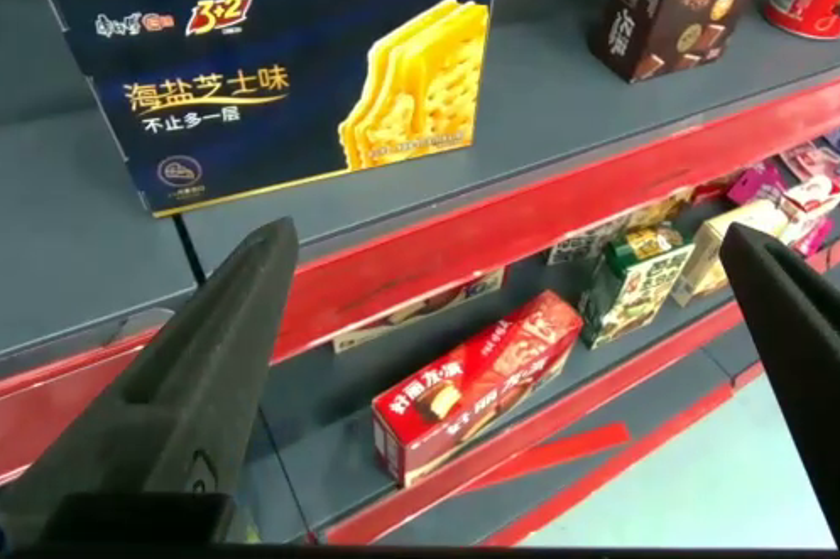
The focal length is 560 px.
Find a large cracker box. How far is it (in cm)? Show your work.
Position in the image: (283, 63)
Edges: (90, 83), (479, 83)
Apparent size = 479 - 90 = 389 px
Real size: about 15.2 cm
Depth = focal length * real size / apparent size = 560 * 15.2 / 389 = 21.9 cm
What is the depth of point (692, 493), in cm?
114.3
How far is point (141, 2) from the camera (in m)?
0.178
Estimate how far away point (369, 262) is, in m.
0.247
